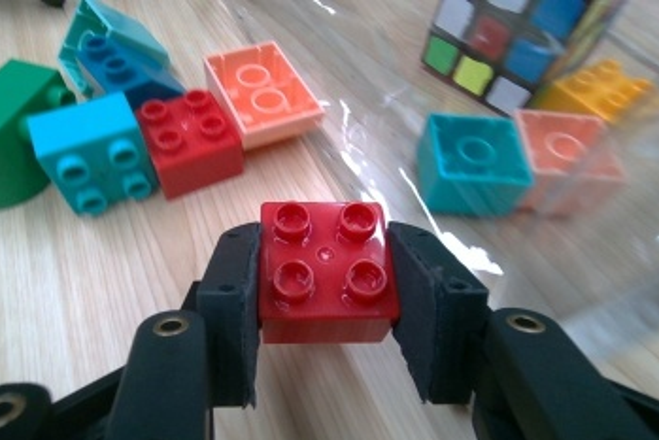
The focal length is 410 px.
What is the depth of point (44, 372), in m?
0.12
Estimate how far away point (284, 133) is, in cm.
15.2
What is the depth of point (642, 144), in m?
0.18
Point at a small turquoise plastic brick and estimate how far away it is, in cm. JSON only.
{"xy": [474, 174], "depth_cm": 14.3}
